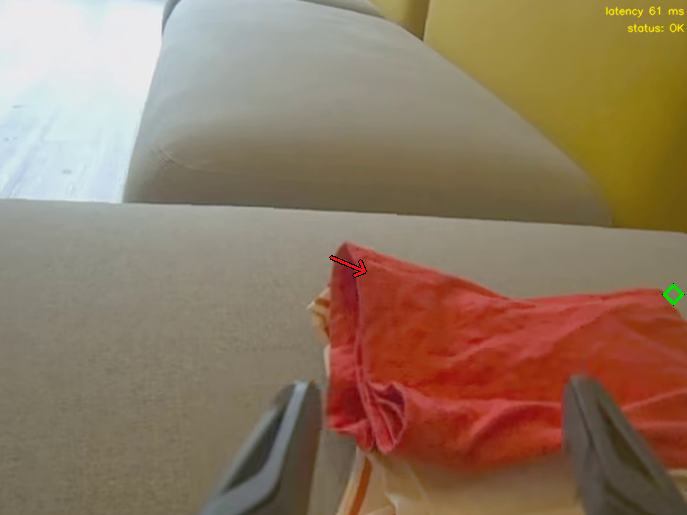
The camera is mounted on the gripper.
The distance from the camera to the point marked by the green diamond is 42.5 centimeters.
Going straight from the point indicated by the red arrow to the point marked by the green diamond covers 26.4 centimeters.
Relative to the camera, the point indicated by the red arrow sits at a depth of 29.1 centimeters.
